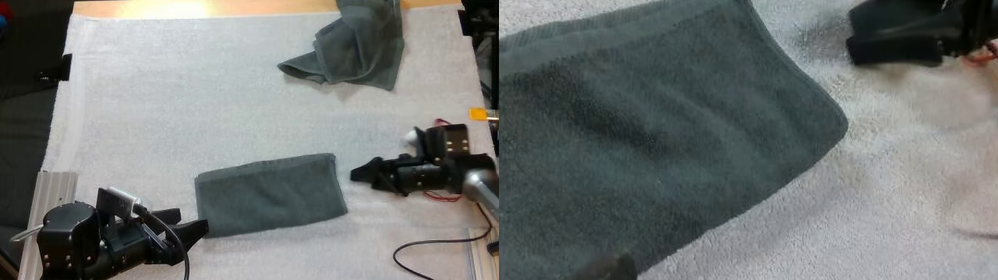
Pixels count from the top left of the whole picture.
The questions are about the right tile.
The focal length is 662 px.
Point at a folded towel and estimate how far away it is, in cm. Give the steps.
Pixel: (622, 142)
Endpoints: (532, 28), (652, 265)
Span in pixels = √((652 − 532)² + (265 − 28)²) = 266 px
Physical span ≈ 15.3 cm
Distance = focal length × physical span ÷ span in pixels = 662 × 15.3 ÷ 266 = 38.1 cm
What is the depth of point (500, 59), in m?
0.364
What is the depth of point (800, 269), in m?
0.426
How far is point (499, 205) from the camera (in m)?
0.332
